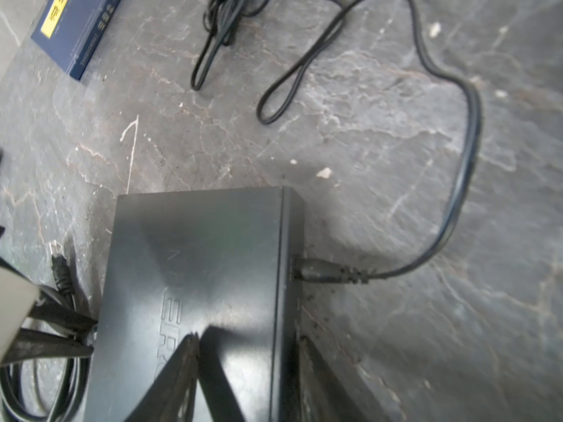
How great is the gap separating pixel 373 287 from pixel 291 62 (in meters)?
0.113

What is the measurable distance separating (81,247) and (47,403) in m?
0.111

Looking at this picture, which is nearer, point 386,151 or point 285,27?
point 386,151

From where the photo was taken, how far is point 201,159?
142 millimetres

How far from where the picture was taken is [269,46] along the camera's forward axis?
0.138 metres

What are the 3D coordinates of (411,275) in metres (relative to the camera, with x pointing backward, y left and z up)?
(-0.096, -0.047, -0.023)

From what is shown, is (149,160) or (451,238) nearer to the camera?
(451,238)

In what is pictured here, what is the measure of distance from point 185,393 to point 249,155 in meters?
0.102

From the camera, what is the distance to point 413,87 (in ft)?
0.354

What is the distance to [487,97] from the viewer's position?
99 mm

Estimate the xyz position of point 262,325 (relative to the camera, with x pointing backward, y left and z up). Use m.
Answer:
(-0.080, 0.007, -0.036)

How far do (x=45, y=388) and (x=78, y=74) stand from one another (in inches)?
10.66

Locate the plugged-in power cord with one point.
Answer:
[434,249]

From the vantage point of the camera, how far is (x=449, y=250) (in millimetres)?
94

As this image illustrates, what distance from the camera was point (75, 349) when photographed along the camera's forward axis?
0.125 metres

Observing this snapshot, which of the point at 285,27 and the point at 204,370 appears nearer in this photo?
the point at 204,370

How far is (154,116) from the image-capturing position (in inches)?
6.49

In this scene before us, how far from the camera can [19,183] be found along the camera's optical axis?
234 mm
